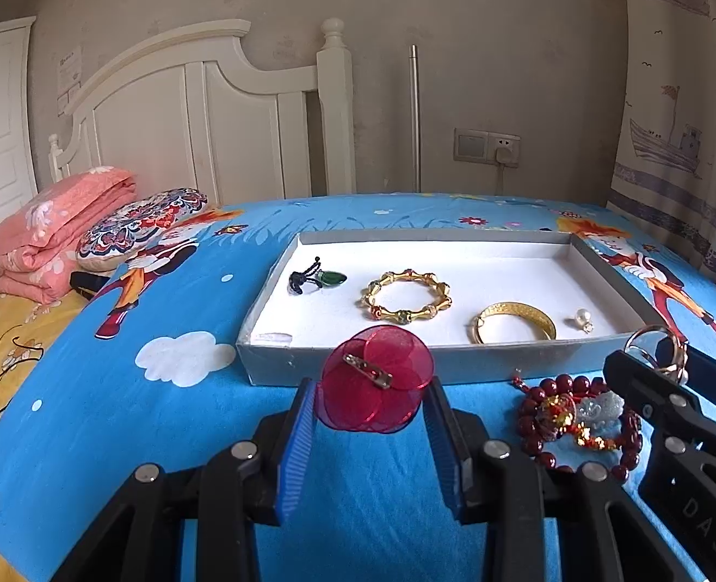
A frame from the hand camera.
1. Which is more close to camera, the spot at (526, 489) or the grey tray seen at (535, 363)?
The spot at (526, 489).
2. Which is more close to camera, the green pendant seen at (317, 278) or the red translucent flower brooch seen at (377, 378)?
The red translucent flower brooch.
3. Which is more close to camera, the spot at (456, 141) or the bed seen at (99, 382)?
The bed seen at (99, 382).
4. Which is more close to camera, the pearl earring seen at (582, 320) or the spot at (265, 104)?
The pearl earring seen at (582, 320).
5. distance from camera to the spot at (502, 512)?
5.4 centimeters.
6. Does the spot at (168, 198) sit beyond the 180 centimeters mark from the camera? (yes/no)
No.
